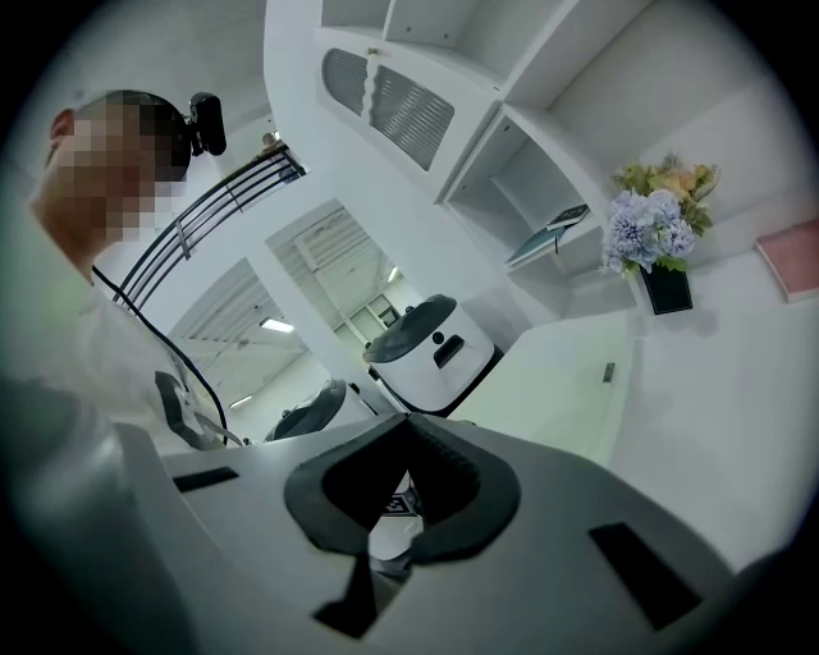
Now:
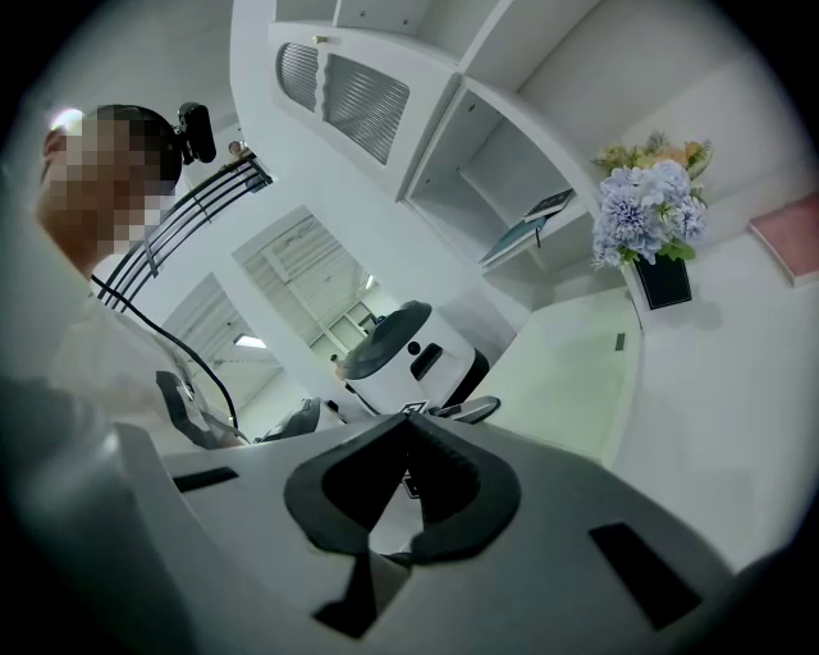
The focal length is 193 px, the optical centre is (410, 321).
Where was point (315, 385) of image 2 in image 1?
[338, 368]
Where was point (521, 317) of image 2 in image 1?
[539, 317]
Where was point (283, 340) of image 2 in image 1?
[310, 324]
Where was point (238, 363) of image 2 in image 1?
[261, 346]
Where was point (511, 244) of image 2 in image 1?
[534, 249]
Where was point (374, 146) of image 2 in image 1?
[417, 153]
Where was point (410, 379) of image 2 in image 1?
[432, 366]
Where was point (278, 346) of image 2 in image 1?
[305, 328]
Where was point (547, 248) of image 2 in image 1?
[564, 255]
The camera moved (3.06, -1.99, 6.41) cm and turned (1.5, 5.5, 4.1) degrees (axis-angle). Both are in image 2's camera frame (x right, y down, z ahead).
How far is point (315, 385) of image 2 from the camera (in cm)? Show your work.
In image 1: (338, 368)
Lens distortion: too large to triangulate
Depth by eye ≈ 126.0 cm
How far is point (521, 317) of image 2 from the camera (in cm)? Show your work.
In image 1: (539, 317)
Lens distortion: too large to triangulate
Depth by eye ≈ 44.7 cm
